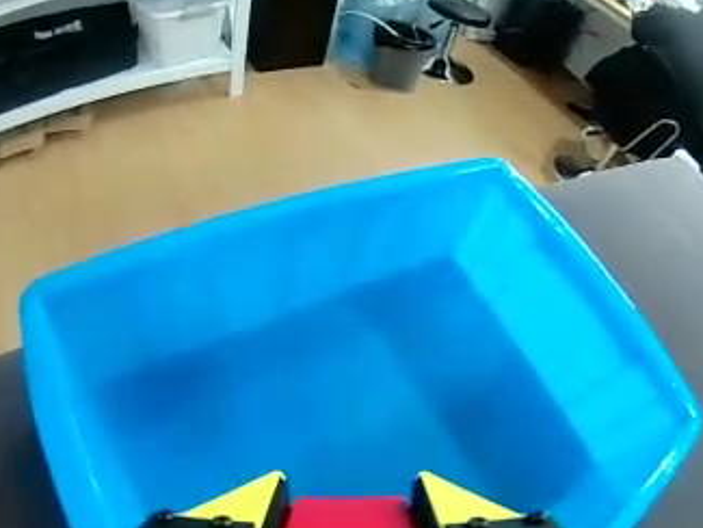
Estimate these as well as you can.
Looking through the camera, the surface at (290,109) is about 1.59 metres away.
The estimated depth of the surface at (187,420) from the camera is 0.17 metres.
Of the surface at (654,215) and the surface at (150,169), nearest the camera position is the surface at (654,215).
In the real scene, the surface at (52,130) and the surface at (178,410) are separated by 1.51 metres, point to point.
